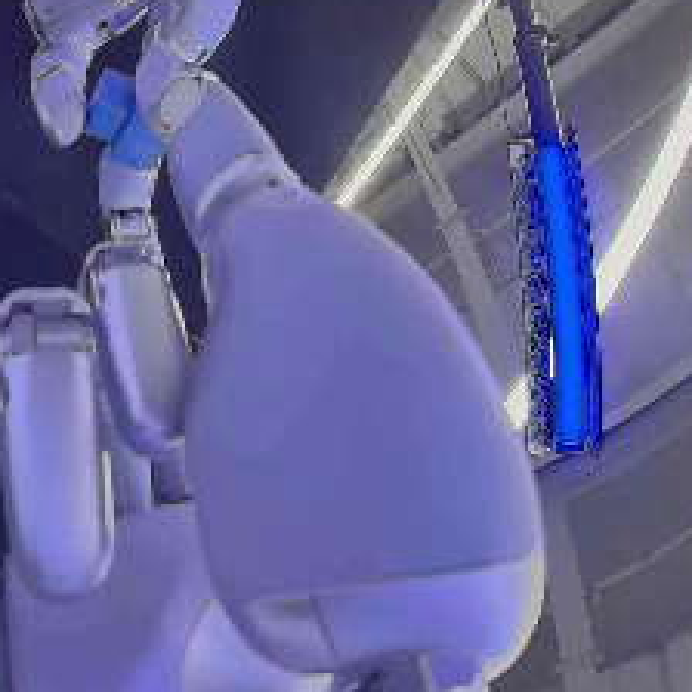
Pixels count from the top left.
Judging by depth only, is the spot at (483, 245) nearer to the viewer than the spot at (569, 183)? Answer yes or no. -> no
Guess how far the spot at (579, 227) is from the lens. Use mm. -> approx. 581 millimeters
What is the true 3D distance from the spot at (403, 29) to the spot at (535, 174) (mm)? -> approx. 864 millimeters
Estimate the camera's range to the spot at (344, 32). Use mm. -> approx. 1076 millimeters
